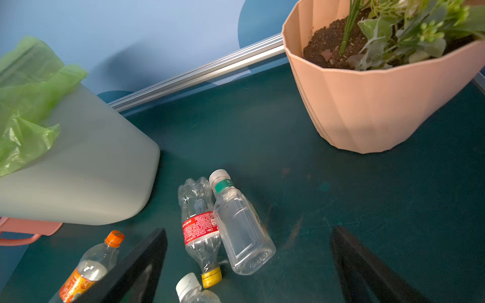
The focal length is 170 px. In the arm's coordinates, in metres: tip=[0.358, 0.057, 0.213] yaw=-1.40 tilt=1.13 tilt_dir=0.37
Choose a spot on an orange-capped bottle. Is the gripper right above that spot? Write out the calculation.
Orange-capped bottle: pixel (98, 260)
Spot straight below the gripper: (296, 256)
Error right in the picture ≈ -0.381 m
Error up in the picture ≈ 0.003 m
Picture right, in the arm's axes = (cos(yaw), sin(yaw)) = (cos(-1.40), sin(-1.40)) = (0.170, -0.985)
Picture up, in the arm's axes = (-sin(yaw), cos(yaw)) = (0.985, 0.170)
Move = error right · picture right + error up · picture up = -0.381 · (0.170, -0.985) + 0.003 · (0.985, 0.170) = (-0.062, 0.376) m
Goal = tip + move = (0.358, 0.057) + (-0.062, 0.376) = (0.296, 0.433) m
Distance to move = √((-0.062)² + 0.376²) = 0.381 m
Lined up (within 0.02 m)? 0.381 ≥ 0.02, so no
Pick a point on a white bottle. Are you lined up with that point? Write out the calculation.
White bottle: pixel (246, 240)
Spot straight below the gripper: (296, 256)
Error right in the picture ≈ -0.054 m
Error up in the picture ≈ 0.016 m
Picture right, in the arm's axes = (cos(yaw), sin(yaw)) = (cos(-1.40), sin(-1.40)) = (0.170, -0.985)
Picture up, in the arm's axes = (-sin(yaw), cos(yaw)) = (0.985, 0.170)
Move = error right · picture right + error up · picture up = -0.054 · (0.170, -0.985) + 0.016 · (0.985, 0.170) = (0.007, 0.056) m
Goal = tip + move = (0.358, 0.057) + (0.007, 0.056) = (0.365, 0.113) m
Distance to move = √(0.007² + 0.056²) = 0.056 m
Lined up (within 0.02 m)? 0.056 ≥ 0.02, so no
